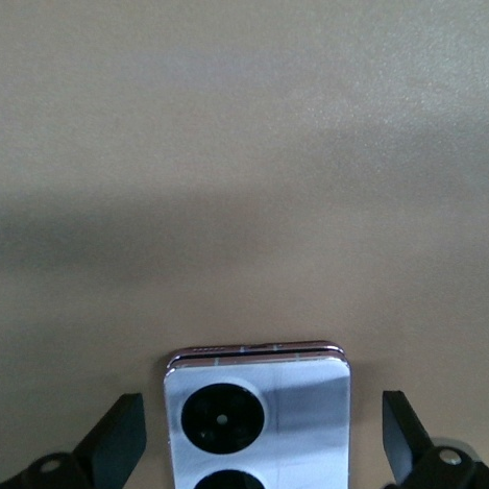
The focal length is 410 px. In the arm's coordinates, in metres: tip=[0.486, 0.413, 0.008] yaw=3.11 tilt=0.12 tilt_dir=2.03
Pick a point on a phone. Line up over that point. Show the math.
Phone: at (259, 414)
Going straight down, the gripper lands at: (263, 398)
Error right in the picture ≈ -0.002 m
Error up in the picture ≈ -0.001 m
Picture right, in the arm's axes = (cos(yaw), sin(yaw)) = (cos(3.11), sin(3.11)) = (-1.000, 0.032)
Picture up, in the arm's axes = (-sin(yaw), cos(yaw)) = (-0.032, -1.000)
Move = error right × picture right + error up × picture up = -0.002 × (-1.000, 0.032) + (-0.001) × (-0.032, -1.000) = (0.002, 0.001) m
Goal = tip + move = (0.486, 0.413) + (0.002, 0.001) = (0.488, 0.414) m
Distance to move = √(0.002² + 0.001²) = 0.002 m
Lined up before the move (within 0.02 m)? 0.002 < 0.02, so yes
